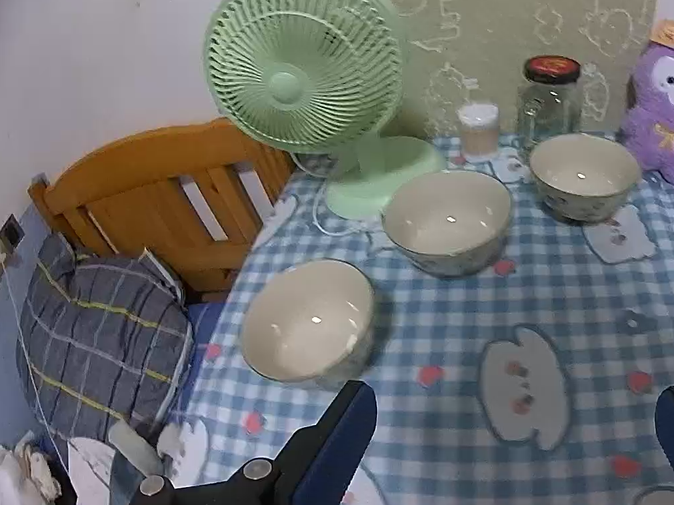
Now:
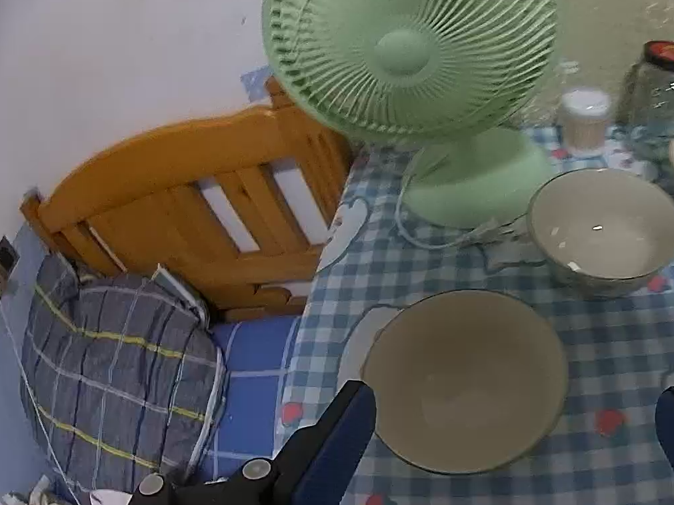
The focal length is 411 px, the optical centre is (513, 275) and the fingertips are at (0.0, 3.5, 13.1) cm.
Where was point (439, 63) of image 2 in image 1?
[310, 94]
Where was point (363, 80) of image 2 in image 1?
[263, 104]
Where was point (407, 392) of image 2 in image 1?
[267, 345]
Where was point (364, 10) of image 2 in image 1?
[265, 55]
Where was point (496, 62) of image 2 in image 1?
[353, 93]
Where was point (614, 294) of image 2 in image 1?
[448, 271]
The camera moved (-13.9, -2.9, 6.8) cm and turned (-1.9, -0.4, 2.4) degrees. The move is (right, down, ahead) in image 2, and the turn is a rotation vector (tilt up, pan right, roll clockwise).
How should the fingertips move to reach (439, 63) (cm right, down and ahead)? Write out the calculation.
Match in image 1: (310, 94)
Lens distortion: too large to triangulate
Estimated depth ≈ 23.7 cm
Right of the camera ≈ -4.8 cm
Down from the camera ≈ -13.7 cm
From the fingertips = (right, down, depth) − fingertips = (-4.8, -13.7, 23.7) − (0.0, 3.5, 13.1) = (-4.8, -17.2, 10.6) cm
If I closed now, would that point be between the fingertips? no
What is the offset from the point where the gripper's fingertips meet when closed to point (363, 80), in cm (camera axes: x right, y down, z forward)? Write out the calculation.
Match in image 1: (263, 104)
Lens distortion: too large to triangulate
Estimated depth ≈ 24.1 cm
Right of the camera ≈ -10.2 cm
Down from the camera ≈ -13.2 cm
From the fingertips = (right, down, depth) − fingertips = (-10.2, -13.2, 24.1) − (0.0, 3.5, 13.1) = (-10.2, -16.7, 11.0) cm
If I closed now, would that point be between the fingertips? no
